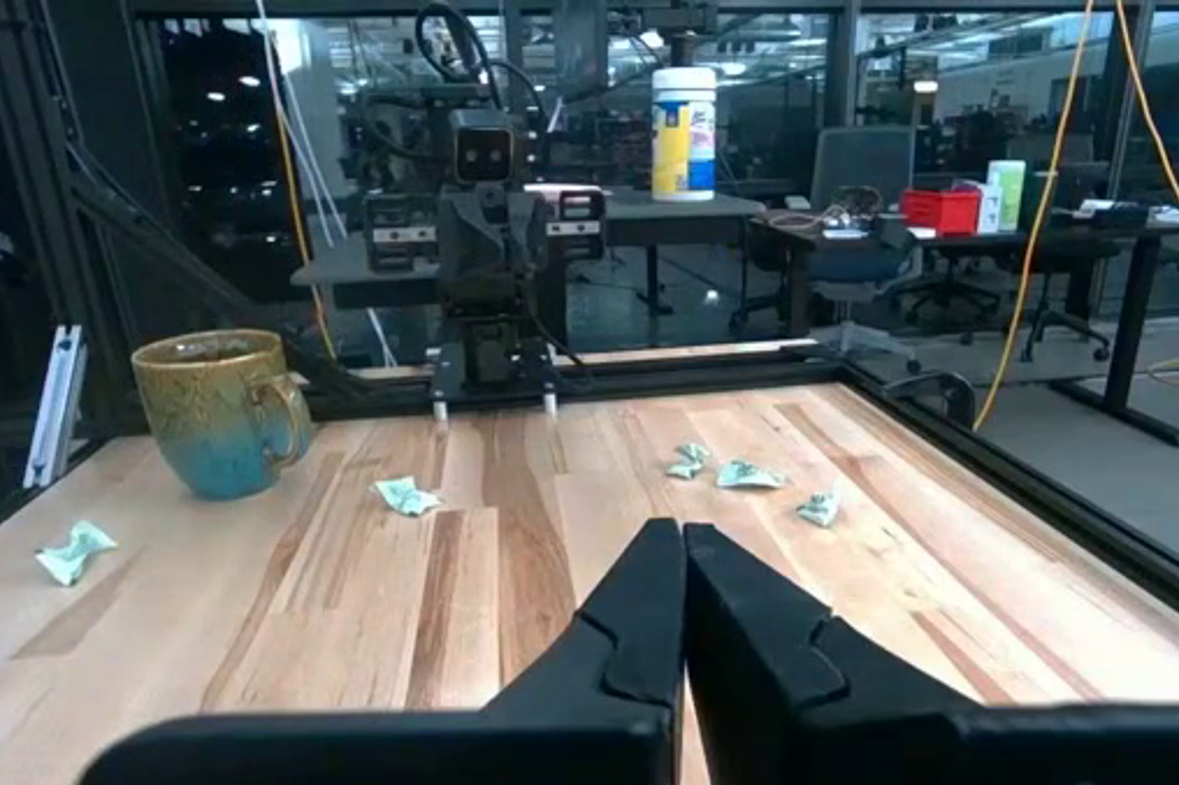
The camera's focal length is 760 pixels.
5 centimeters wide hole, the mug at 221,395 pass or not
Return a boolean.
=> false
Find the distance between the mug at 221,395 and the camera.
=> It's about 52.3 centimeters away.
